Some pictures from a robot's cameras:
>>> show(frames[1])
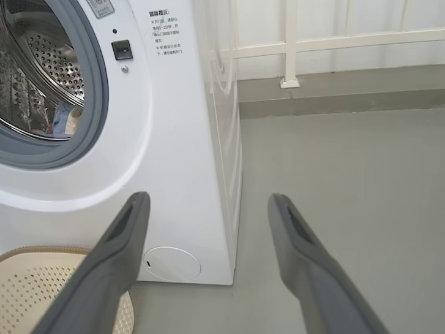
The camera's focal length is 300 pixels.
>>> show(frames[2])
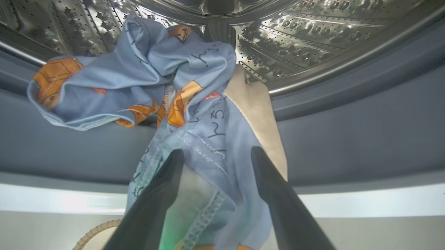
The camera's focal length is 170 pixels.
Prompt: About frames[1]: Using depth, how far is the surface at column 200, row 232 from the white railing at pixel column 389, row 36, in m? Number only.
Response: 0.888

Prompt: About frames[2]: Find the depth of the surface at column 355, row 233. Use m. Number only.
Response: 0.407

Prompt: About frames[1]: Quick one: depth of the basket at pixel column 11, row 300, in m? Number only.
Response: 0.525

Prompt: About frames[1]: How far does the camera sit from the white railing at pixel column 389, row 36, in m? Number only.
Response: 0.944

